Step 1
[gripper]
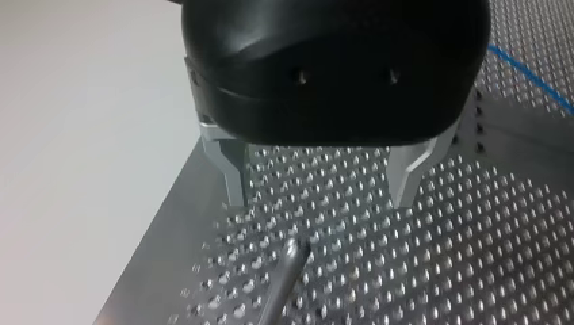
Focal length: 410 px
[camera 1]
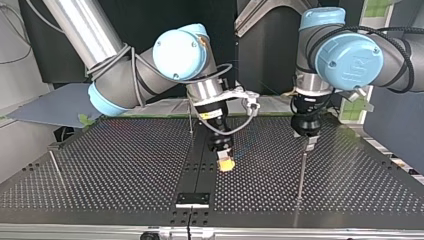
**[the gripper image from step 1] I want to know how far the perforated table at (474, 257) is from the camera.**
Around 38cm.

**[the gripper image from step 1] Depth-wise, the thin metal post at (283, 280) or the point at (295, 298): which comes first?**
Going with the thin metal post at (283, 280).

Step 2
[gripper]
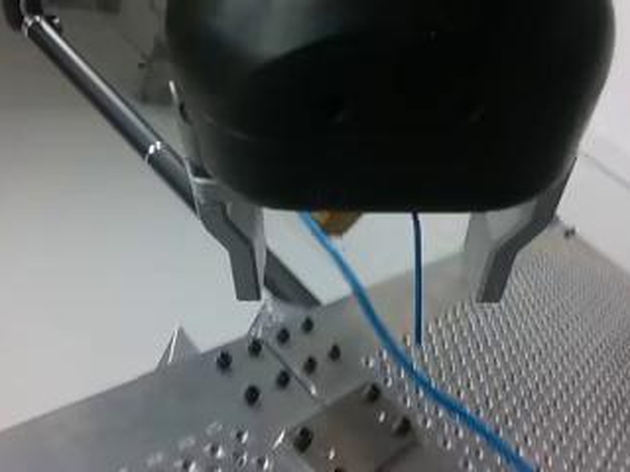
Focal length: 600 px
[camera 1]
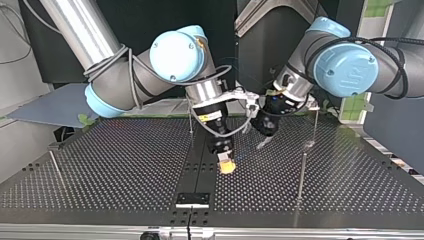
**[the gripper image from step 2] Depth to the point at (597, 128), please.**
It's roughly 138cm from the lens.

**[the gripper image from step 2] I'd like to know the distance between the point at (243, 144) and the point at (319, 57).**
2cm or so.

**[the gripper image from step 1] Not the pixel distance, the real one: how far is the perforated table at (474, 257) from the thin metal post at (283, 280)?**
Just about 25cm.

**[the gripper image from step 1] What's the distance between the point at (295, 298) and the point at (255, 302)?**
~3cm

